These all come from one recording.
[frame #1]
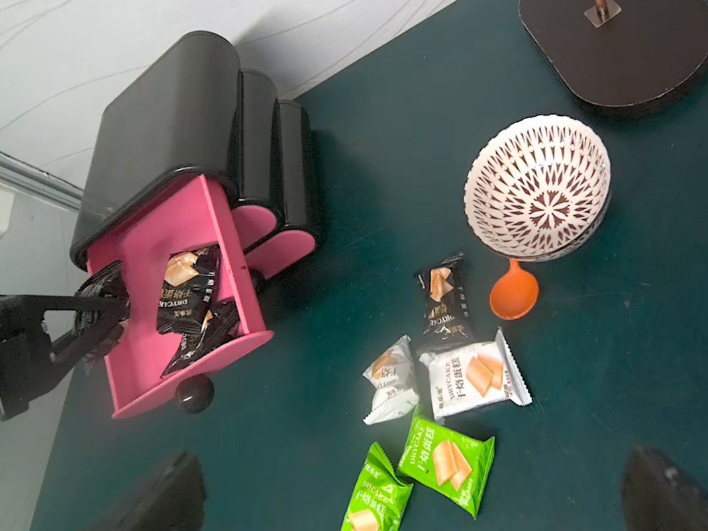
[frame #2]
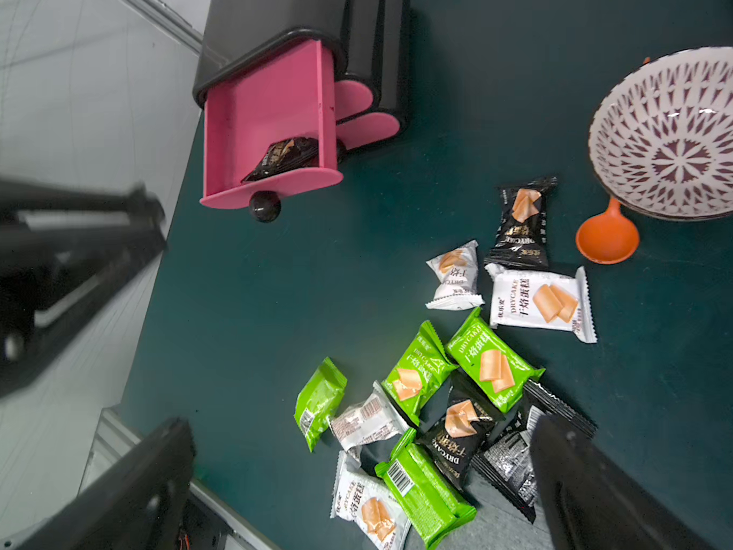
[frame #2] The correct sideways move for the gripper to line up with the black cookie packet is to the right.
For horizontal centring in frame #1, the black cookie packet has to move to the right.
